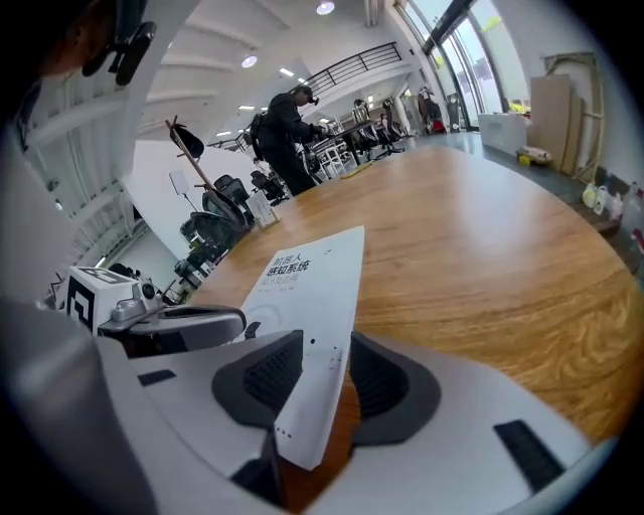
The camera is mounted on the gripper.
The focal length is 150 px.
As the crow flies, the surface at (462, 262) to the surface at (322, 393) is 170 millimeters.
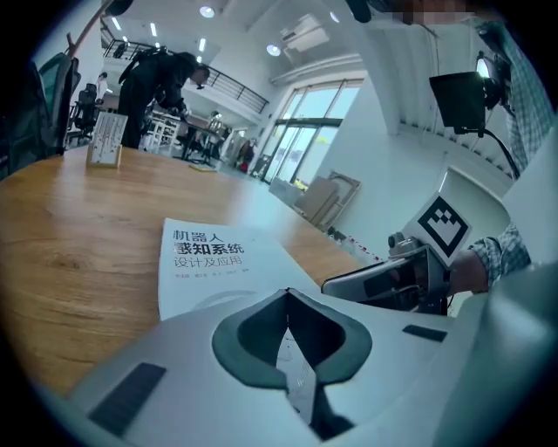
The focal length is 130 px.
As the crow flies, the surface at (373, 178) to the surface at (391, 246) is 2635 millimeters.
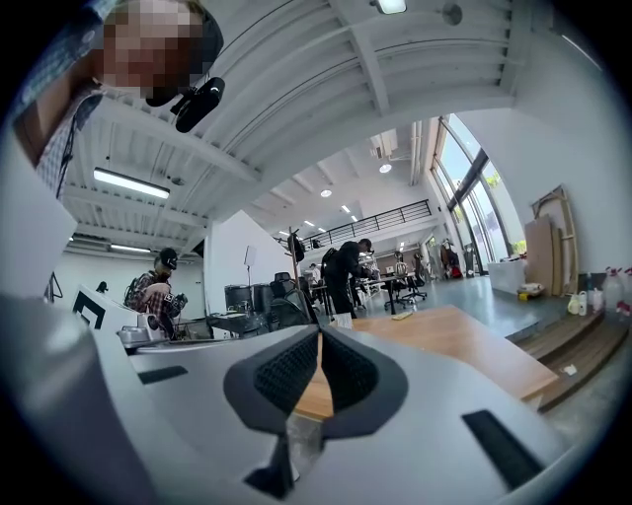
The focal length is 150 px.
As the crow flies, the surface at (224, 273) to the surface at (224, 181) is 1919 millimeters.
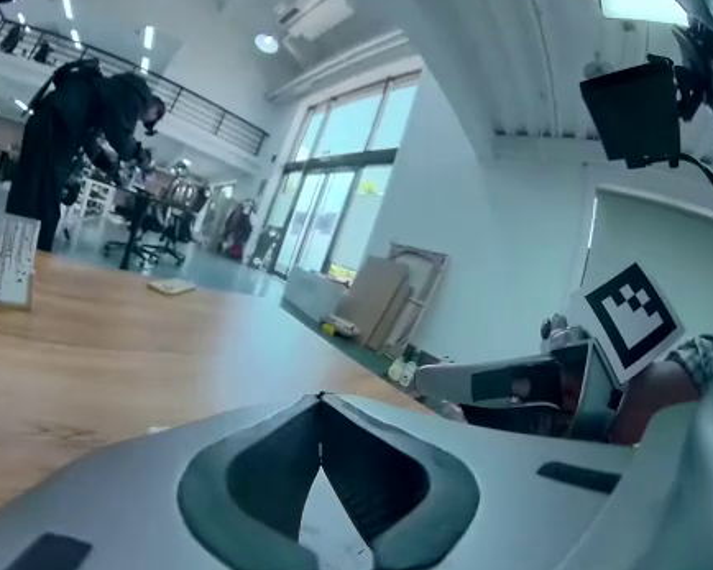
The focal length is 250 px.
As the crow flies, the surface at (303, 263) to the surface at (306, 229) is 678 millimeters.
